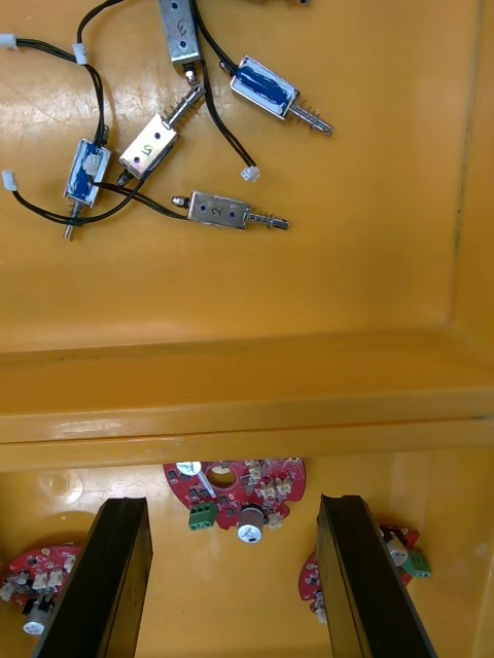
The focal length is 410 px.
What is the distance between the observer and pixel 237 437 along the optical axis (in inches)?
7.32

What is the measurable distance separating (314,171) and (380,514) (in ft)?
0.76

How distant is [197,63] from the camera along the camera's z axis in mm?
192

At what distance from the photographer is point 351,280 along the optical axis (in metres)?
0.23

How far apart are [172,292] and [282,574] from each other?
224 mm

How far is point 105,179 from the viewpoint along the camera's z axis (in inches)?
8.28

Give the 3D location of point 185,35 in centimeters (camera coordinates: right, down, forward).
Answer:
(-2.3, -12.6, 17.8)

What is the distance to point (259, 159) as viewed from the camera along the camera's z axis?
0.21m

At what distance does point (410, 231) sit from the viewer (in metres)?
0.22

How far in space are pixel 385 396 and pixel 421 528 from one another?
0.547 ft

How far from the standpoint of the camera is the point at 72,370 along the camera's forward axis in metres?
0.22

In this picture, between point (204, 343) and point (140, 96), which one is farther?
point (204, 343)

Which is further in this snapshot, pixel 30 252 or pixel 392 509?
pixel 392 509

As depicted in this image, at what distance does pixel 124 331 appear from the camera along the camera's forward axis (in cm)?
23.8

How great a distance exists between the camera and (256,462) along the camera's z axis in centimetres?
24.6

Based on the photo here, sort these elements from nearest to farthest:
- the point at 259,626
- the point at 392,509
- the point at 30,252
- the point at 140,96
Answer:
the point at 140,96
the point at 30,252
the point at 392,509
the point at 259,626

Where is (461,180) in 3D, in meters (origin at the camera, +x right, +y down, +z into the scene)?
(0.119, -0.074, 0.212)

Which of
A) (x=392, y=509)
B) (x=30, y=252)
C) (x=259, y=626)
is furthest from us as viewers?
(x=259, y=626)

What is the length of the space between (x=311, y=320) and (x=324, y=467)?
0.10 meters

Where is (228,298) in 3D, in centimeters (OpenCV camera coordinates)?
(-0.5, -1.2, 23.2)

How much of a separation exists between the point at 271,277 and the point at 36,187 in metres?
0.13

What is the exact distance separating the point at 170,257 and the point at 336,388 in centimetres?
11.3
